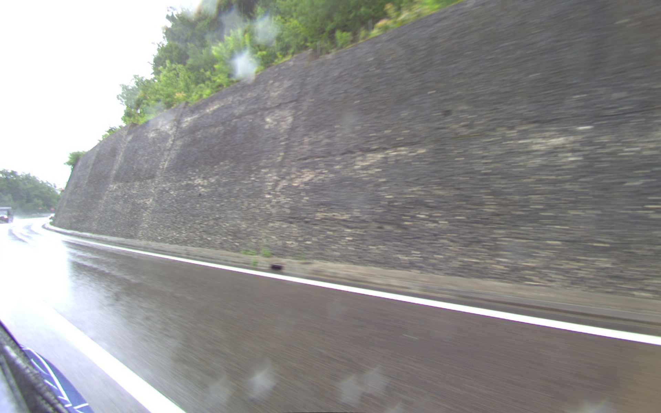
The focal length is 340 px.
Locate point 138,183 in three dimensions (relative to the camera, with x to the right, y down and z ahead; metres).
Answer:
(-10.74, -1.19, 19.79)

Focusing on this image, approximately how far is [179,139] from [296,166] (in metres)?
9.93

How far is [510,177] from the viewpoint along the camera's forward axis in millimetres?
6422

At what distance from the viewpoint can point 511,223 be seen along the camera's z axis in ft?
20.4

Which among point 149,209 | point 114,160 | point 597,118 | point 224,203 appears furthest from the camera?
point 114,160

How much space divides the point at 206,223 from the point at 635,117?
12.3 metres

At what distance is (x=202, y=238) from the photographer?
519 inches

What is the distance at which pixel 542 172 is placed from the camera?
6136mm

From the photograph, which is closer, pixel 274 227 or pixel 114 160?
pixel 274 227

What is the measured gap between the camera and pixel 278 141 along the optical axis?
37.9 feet

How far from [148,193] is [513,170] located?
57.2 feet

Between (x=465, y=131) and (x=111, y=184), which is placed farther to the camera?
(x=111, y=184)

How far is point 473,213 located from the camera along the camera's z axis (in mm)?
6661

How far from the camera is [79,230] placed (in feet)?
89.3

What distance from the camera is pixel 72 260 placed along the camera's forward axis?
1161 cm

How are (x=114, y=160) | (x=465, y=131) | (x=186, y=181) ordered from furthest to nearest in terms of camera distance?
(x=114, y=160)
(x=186, y=181)
(x=465, y=131)

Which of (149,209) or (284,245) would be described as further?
(149,209)

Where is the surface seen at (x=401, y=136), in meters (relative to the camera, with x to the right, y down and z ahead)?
(1.84, -1.62, 8.26)

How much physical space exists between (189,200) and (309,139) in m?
7.03

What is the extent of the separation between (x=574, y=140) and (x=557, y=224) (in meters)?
1.46

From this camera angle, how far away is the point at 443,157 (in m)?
7.41

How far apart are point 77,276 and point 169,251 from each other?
503 cm

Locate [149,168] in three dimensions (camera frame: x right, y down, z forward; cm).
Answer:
(-988, -201, 1931)
